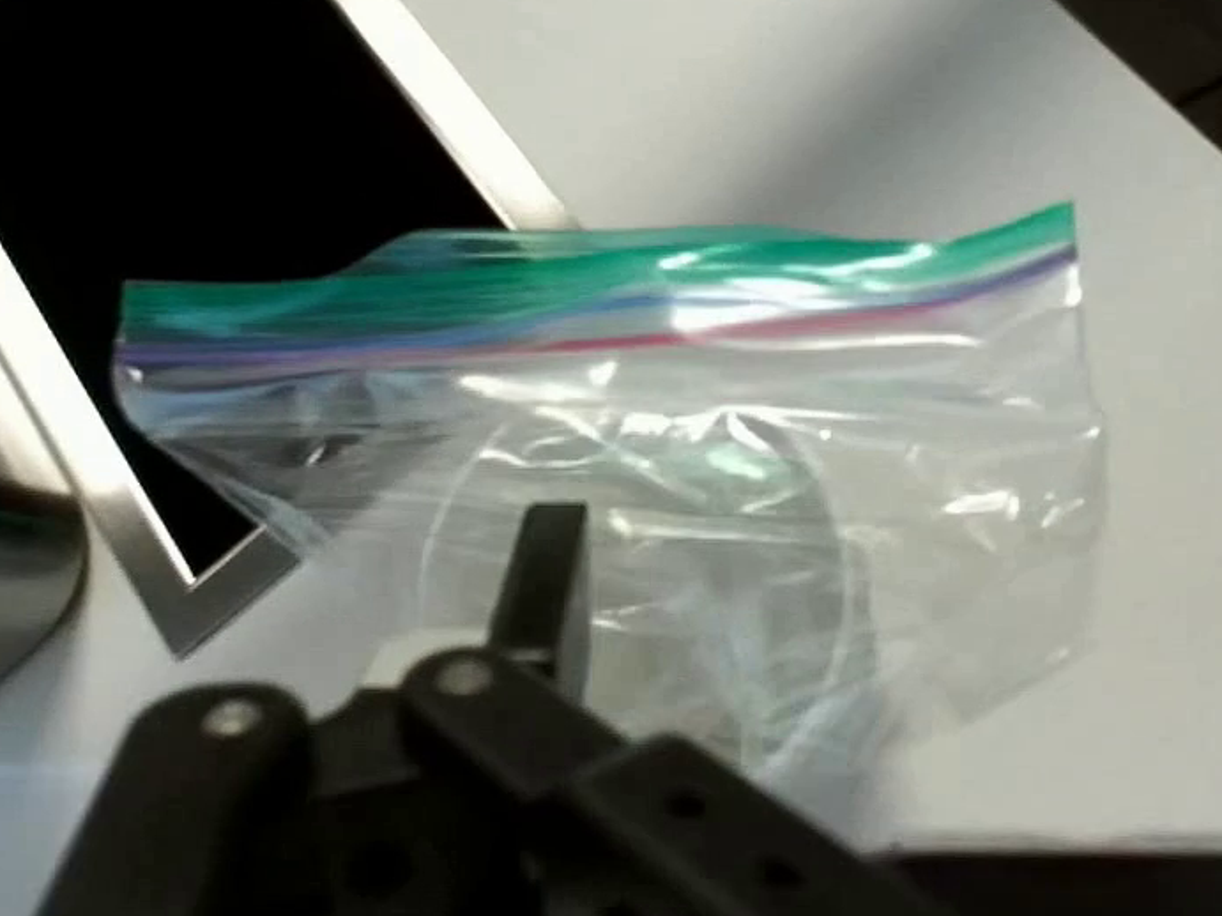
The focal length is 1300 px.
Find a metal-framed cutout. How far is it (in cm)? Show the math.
Location: (170, 105)
Opposite edges: (9, 367), (418, 24)
Apparent size = √((418 − 9)² + (367 − 24)²) = 534 px
Real size ≈ 18.7 cm
Distance from the camera = focal length × real size ÷ apparent size = 1300 × 18.7 ÷ 534 = 45.5 cm
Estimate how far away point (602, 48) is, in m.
0.424
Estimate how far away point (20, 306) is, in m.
0.459
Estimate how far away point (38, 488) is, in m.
0.424
